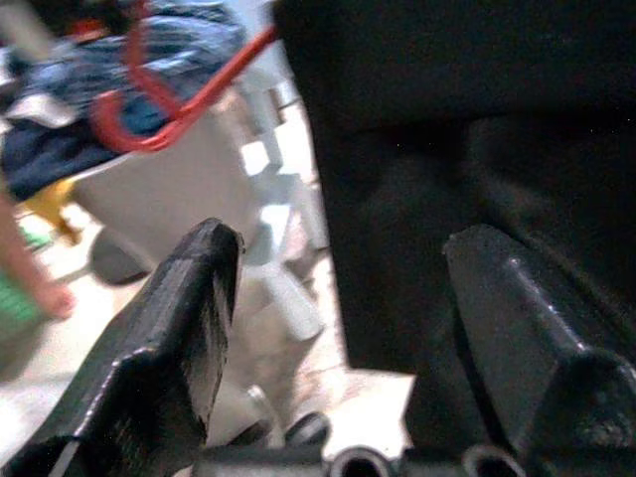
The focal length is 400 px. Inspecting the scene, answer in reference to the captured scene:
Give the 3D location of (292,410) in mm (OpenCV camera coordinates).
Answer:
(-55, 369, 838)

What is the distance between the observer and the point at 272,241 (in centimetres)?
76.7

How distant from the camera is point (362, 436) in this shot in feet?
2.554

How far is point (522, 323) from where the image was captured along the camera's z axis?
2.69 inches

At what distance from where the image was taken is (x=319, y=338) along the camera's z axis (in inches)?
35.92

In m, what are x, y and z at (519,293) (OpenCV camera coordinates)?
(0.035, 0.010, 0.070)

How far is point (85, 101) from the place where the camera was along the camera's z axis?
46.6cm

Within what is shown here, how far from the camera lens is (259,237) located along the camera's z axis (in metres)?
0.772

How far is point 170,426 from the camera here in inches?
2.55

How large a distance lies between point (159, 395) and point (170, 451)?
1.4cm

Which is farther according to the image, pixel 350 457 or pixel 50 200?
pixel 50 200

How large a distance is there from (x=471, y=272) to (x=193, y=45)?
1.588 feet

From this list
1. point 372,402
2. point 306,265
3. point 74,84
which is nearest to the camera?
point 74,84

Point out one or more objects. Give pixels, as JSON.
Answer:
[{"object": "garment", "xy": [447, 99]}]

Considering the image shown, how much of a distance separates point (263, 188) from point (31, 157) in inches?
16.37

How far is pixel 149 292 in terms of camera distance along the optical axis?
6.8 centimetres

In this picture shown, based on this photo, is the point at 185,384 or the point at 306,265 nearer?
the point at 185,384

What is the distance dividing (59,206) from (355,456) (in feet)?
1.857
